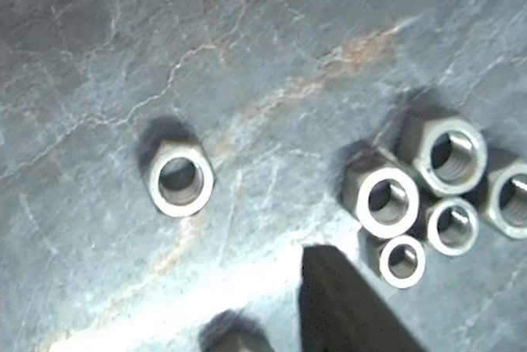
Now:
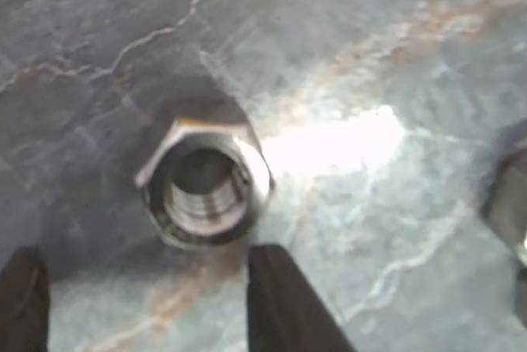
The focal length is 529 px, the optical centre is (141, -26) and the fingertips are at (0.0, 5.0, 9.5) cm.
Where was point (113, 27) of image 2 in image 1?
[127, 96]
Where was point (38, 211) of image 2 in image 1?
[87, 205]
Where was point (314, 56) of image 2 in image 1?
[234, 108]
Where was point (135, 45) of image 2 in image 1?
[139, 105]
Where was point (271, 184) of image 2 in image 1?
[215, 185]
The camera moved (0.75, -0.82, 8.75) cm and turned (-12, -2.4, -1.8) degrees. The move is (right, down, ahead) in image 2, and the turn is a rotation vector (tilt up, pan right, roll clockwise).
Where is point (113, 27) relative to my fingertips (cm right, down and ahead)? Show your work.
In image 1: (127, 96)
Lens distortion: small, but non-square pixels can throw off triangulation
Depth by eye ≈ 9.3 cm
Right of the camera = (x - centre x) · depth / focal length = (113 - 141) · 9.3 / 529 = -0.5 cm
Down from the camera = (y - centre y) · depth / focal length = (27 - (-26)) · 9.3 / 529 = 0.9 cm
From the fingertips = (right, down, depth) - fingertips = (-0.5, 0.9, 9.3) - (0.0, 5.0, 9.5) = (-0.5, -4.1, -0.2) cm
Between the fingers? no
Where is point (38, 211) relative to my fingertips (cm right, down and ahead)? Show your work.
In image 1: (87, 205)
Lens distortion: small
With the camera's turn undone = (87, 205) rotated by (12, 2.4, 1.8) degrees = (107, 81)
Shift in y = 81 - 211 = -130 px
Pixels from centre = 81 - (-26) = 107 px
Depth = (focal length · move down - pixels from centre · move ahead) / shift = (529 · (-0.82) - 107 · 8.75) / (-130) = (-433.78 - 936.25) / (-130) = -1370.03 / (-130) = 10.5 cm
Right of the camera ≈ -2.0 cm
Down from the camera ≈ 4.4 cm
From the fingertips = (right, down, depth) - fingertips = (-2.0, 4.4, 10.5) - (0.0, 5.0, 9.5) = (-2.0, -0.6, 1.0) cm
Between the fingers? maybe
